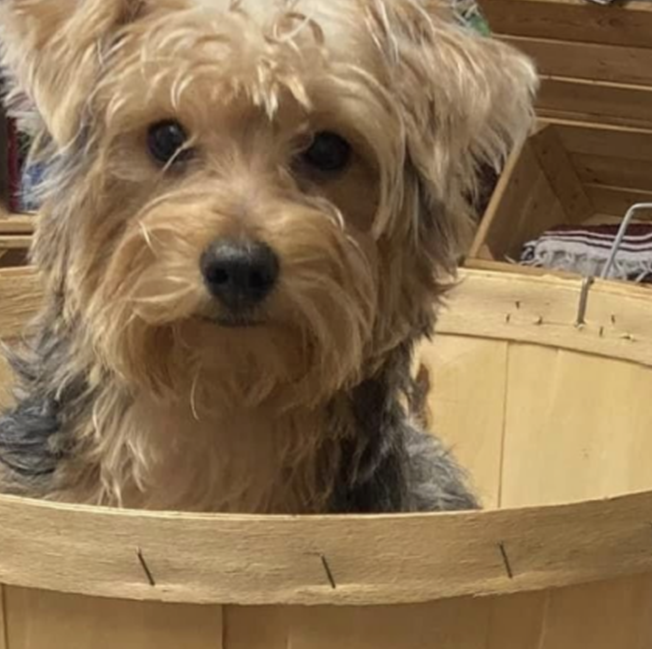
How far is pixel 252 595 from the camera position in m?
0.80

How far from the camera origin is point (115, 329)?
1257mm

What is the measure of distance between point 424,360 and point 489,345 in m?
0.12

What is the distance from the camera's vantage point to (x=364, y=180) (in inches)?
51.0

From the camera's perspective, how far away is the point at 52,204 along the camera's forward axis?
133 centimetres

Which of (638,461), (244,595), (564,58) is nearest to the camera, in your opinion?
(244,595)

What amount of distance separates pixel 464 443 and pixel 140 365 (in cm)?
57

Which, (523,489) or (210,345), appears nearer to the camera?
(210,345)

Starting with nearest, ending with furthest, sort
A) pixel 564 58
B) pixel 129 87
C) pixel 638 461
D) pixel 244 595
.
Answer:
pixel 244 595 → pixel 129 87 → pixel 638 461 → pixel 564 58

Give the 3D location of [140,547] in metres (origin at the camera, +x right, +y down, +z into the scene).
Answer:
(-0.09, 0.11, 0.80)

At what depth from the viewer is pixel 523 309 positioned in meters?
1.55

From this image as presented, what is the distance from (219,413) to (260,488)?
0.08m

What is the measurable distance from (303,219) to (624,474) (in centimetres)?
46

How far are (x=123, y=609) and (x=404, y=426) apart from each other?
67 cm

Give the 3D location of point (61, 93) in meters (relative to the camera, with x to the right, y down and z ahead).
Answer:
(-0.21, -0.18, 1.27)

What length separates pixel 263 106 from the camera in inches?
48.4

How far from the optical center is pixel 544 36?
313 centimetres

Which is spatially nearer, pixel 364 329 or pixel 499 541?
pixel 499 541

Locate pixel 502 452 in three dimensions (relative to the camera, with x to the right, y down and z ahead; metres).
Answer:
(0.18, 0.13, 1.70)

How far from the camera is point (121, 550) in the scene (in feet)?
2.63

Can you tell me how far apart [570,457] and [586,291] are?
0.18m

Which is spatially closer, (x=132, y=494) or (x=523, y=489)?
(x=132, y=494)

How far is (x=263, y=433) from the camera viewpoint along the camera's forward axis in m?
1.36
